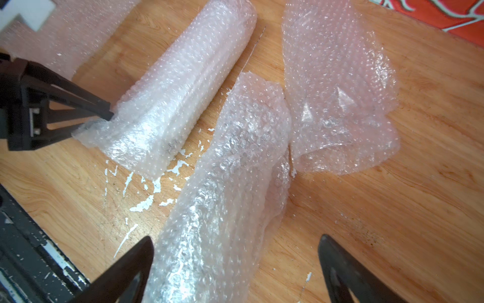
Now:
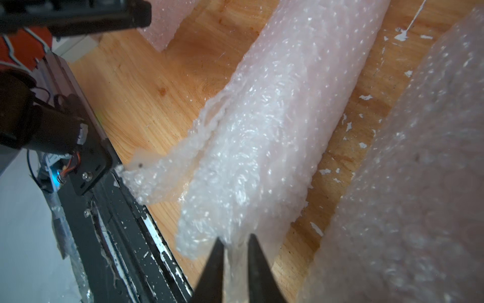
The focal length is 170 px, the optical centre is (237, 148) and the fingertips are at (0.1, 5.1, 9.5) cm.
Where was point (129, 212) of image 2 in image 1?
[26, 244]
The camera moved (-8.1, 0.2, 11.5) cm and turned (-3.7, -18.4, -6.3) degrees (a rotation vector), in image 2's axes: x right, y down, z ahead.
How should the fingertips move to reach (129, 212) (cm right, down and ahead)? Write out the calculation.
Match in image 1: (26, 244)
Lens distortion: small, but non-square pixels can throw off triangulation
Estimated depth ~ 23.3 cm
Right of the camera ~ -14.9 cm
Down from the camera ~ 8.3 cm
Offset = (right, down, depth) - fingertips = (-14.9, 8.3, 23.3) - (0.1, 5.1, 9.5) = (-15.0, 3.2, 13.8) cm
Between the fingers? no
